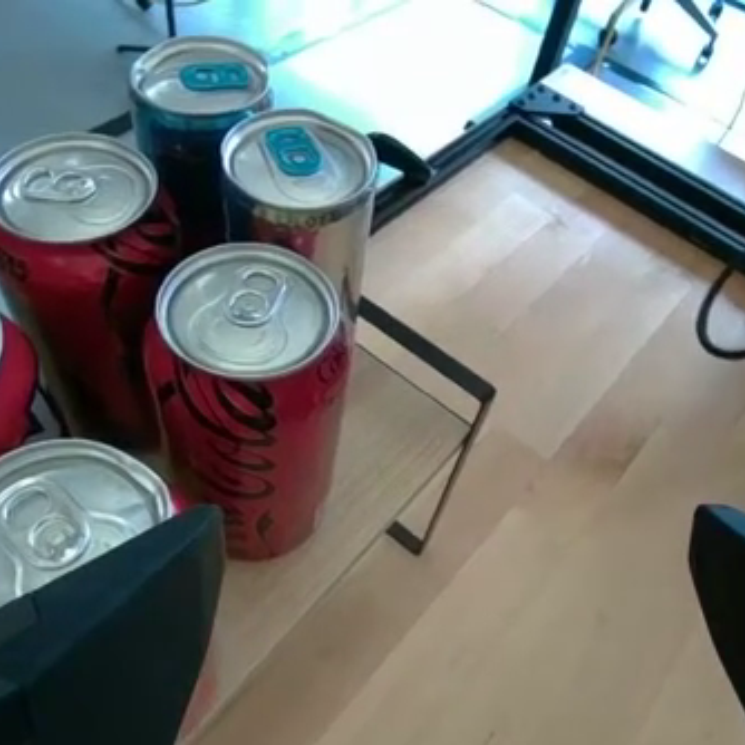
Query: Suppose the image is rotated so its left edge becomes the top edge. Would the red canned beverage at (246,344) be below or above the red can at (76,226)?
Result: below
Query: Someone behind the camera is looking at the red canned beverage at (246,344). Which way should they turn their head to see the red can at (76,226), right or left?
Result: left
